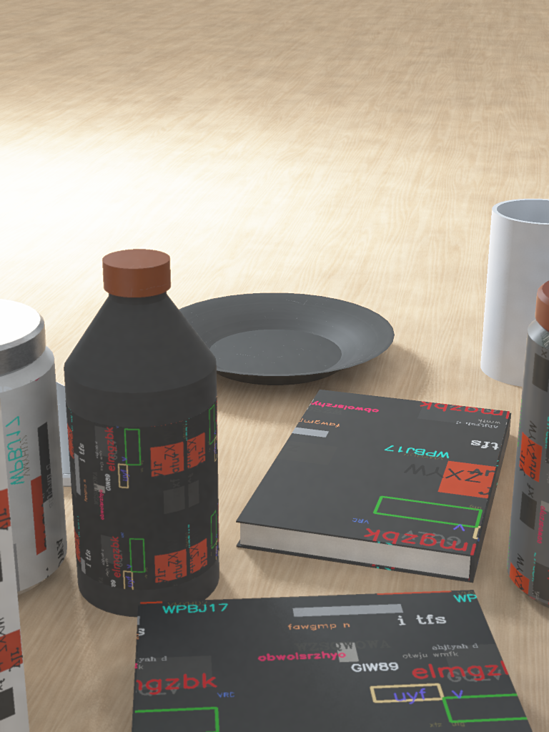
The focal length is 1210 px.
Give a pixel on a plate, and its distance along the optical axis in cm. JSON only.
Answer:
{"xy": [287, 336], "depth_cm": 89.6}

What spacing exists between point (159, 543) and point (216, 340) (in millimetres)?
351

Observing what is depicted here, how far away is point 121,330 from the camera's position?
20.73 inches

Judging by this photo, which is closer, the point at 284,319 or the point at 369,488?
the point at 369,488

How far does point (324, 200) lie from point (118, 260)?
77.7cm

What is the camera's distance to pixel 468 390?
32.01 inches

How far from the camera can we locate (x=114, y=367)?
0.52 meters

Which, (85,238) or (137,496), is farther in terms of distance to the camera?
(85,238)

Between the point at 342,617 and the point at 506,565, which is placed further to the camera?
the point at 506,565

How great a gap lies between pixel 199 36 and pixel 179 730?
2.31 meters

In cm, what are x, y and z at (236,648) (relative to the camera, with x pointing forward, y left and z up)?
(49.1, 1.5, -11.5)

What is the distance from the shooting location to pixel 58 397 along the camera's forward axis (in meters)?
0.78

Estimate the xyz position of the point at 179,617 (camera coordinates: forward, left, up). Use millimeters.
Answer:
(511, 40, -106)

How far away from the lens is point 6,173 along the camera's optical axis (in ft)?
4.58

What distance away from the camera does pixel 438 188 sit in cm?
133.9

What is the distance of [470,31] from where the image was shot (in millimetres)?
2689

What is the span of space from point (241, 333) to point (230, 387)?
9.4 centimetres

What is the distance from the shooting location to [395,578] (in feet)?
1.95
